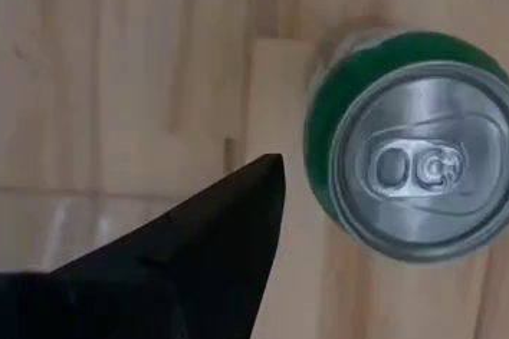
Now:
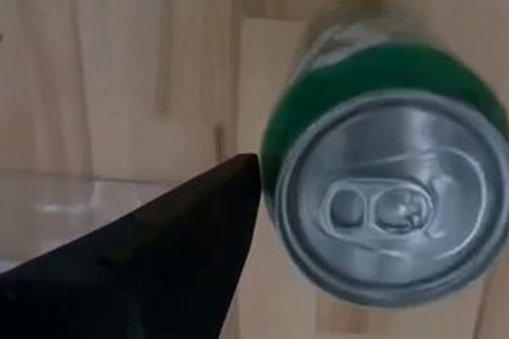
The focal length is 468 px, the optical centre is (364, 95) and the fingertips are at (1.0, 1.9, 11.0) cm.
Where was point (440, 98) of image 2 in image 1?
[469, 69]
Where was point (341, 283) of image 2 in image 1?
[388, 240]
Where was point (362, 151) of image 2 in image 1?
[404, 114]
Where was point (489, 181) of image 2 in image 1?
out of view
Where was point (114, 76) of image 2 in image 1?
[129, 92]
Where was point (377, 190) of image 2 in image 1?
[418, 147]
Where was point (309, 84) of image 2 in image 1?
[357, 60]
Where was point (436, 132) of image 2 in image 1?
[465, 99]
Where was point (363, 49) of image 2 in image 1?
[394, 36]
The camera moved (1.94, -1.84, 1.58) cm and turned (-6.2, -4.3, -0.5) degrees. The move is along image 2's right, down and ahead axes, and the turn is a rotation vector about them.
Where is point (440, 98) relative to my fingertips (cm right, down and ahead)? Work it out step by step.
In image 1: (469, 69)
Lens distortion: small
Corrected for the turn = (469, 69) rotated by (6.2, 4.3, 0.5) degrees = (509, 18)
Parallax in y = 18 − 98 = -80 px
Pixels from centre = 18 − 95 = -77 px
Depth = (focal length × move down − pixels from centre × move ahead) ÷ parallax = (468 × (-1.84) − (-77) × 1.58) ÷ (-80) = (-861.12 − (-121.66)) ÷ (-80) = -739.46 ÷ (-80) = 9.2 cm
Right of the camera = (x − centre x) × depth ÷ focal length = (440 − 364) × 9.2 ÷ 468 = 1.5 cm
Down from the camera = (y − centre y) × depth ÷ focal length = (98 − 95) × 9.2 ÷ 468 = 0.1 cm
Offset = (right, down, depth) − fingertips = (1.5, 0.1, 9.2) − (1.0, 1.9, 11.0) = (0.5, -1.8, -1.8) cm
Between the fingers? no
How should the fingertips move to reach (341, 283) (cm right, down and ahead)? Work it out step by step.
In image 1: (388, 240)
Lens distortion: small
Corrected for the turn = (388, 240) rotated by (6.2, 4.3, 0.5) degrees = (421, 187)
Parallax in y = 187 − 283 = -96 px
Pixels from centre = 187 − 95 = 92 px
Depth = (focal length × move down − pixels from centre × move ahead) ÷ parallax = (468 × (-1.84) − 92 × 1.58) ÷ (-96) = (-861.12 − 145.36) ÷ (-96) = -1006.48 ÷ (-96) = 10.5 cm
Right of the camera = (x − centre x) × depth ÷ focal length = (341 − 364) × 10.5 ÷ 468 = -0.5 cm
Down from the camera = (y − centre y) × depth ÷ focal length = (283 − 95) × 10.5 ÷ 468 = 4.2 cm
Offset = (right, down, depth) − fingertips = (-0.5, 4.2, 10.5) − (1.0, 1.9, 11.0) = (-1.5, 2.3, -0.5) cm
Between the fingers? no
